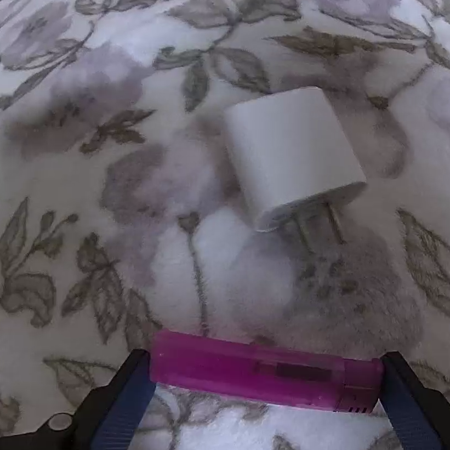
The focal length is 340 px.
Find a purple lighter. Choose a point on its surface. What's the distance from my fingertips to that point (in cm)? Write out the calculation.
Where the fingertips would meet: pixel (261, 348), depth ≈ 13.1 cm
Purple lighter: pixel (279, 376), depth ≈ 10.2 cm
Ahead = object depth - fingertip depth = 10.2 - 13.1 = -2.9 cm
Right of the fingertips ≈ 0.6 cm
Down from the fingertips ≈ 0.2 cm
Straight-line distance = sqrt(ahead^2 + right^2 + down^2) = sqrt((-2.9)^2 + 0.6^2 + 0.2^2) = 3.0 cm
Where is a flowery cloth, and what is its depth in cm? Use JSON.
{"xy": [32, 200], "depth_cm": 12.9}
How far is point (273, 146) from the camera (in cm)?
10.1
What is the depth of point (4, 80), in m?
0.144
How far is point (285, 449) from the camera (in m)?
0.112
